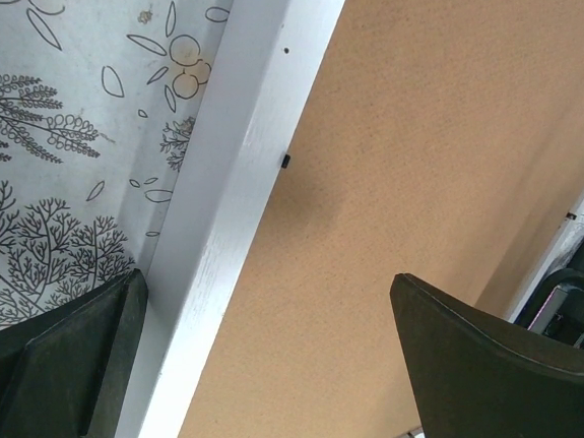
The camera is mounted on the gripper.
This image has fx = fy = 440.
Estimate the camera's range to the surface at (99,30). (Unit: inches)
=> approx. 4.2 in
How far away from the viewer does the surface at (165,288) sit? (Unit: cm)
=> approx. 14.2 cm
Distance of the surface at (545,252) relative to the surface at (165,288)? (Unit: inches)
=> approx. 12.9 in
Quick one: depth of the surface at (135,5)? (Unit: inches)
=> approx. 4.3 in
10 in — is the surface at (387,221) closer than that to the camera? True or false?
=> true
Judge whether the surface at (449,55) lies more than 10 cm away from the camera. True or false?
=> true
